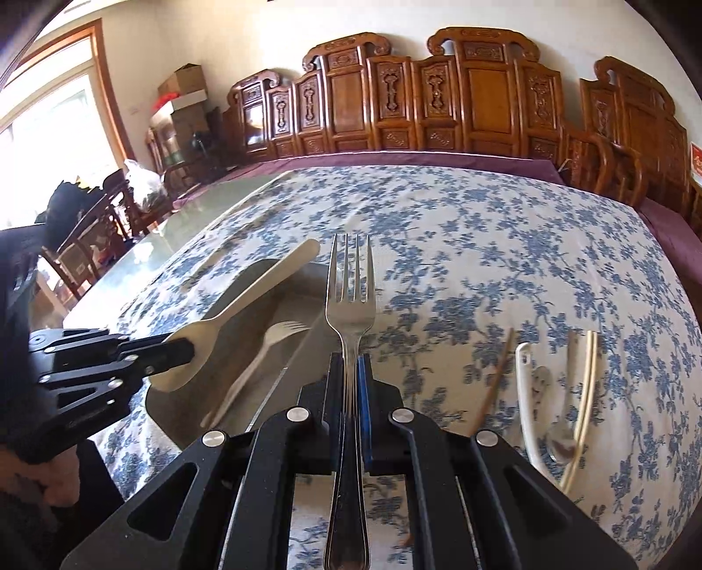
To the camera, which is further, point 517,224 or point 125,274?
point 125,274

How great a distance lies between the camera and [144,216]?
48.64 inches

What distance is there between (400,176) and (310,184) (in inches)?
8.58

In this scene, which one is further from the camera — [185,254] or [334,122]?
[334,122]

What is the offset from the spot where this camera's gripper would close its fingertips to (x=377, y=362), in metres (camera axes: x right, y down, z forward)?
(0.024, 0.023, 0.107)

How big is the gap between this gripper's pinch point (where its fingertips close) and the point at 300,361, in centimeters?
7.7

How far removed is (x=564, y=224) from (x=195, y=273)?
2.093 feet

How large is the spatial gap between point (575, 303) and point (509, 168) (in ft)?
2.732

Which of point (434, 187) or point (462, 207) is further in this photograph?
point (434, 187)

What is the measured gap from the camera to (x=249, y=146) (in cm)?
158.2

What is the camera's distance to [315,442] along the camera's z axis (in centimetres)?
7.2

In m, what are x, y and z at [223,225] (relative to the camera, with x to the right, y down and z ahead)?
(-0.289, -0.163, 0.559)

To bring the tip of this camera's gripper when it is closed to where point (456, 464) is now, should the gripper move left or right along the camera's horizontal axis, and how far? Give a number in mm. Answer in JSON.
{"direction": "right", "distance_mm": 30}

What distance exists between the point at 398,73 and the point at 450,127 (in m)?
0.378

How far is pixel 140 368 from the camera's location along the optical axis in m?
0.120

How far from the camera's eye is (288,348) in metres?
0.249

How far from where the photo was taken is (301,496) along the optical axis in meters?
0.158

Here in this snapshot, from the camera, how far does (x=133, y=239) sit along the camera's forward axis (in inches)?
43.16

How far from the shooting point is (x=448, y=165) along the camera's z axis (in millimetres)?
894

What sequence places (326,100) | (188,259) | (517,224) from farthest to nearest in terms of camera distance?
1. (326,100)
2. (188,259)
3. (517,224)

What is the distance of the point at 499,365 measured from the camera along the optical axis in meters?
0.205

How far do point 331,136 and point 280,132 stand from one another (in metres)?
0.383

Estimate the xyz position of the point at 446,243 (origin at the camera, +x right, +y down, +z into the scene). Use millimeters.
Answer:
(132, -71, 344)

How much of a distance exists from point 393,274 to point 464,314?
0.329ft

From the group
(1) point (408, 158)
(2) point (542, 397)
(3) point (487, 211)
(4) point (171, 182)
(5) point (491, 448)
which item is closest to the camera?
(5) point (491, 448)

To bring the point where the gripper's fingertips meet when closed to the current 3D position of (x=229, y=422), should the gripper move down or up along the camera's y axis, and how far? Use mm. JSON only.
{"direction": "down", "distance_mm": 81}

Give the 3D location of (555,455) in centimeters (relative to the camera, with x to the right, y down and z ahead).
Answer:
(15.8, 12.2, 13.3)
